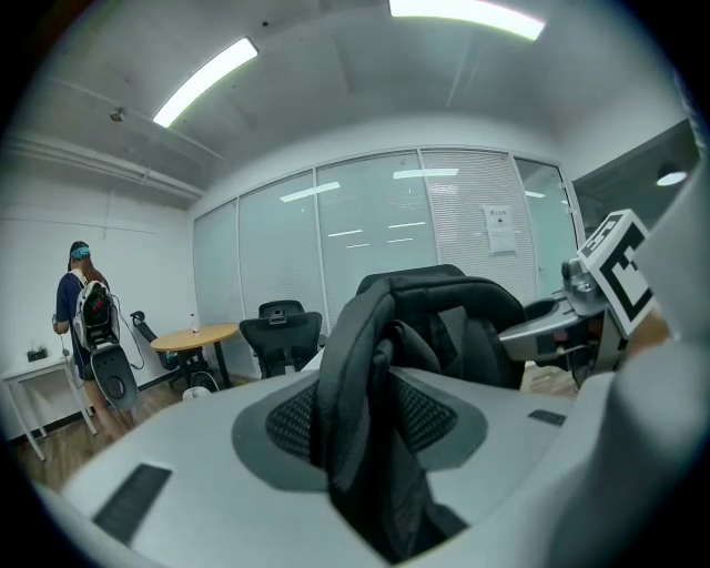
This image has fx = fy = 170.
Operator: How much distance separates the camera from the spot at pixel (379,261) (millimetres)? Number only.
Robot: 1457
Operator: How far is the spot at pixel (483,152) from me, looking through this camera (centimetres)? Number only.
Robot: 119.6
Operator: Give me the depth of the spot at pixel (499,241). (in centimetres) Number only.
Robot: 123.8
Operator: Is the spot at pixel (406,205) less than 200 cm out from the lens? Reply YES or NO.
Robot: YES
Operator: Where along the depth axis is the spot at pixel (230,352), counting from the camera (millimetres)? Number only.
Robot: 1869
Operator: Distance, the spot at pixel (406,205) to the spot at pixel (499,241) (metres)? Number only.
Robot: 0.935
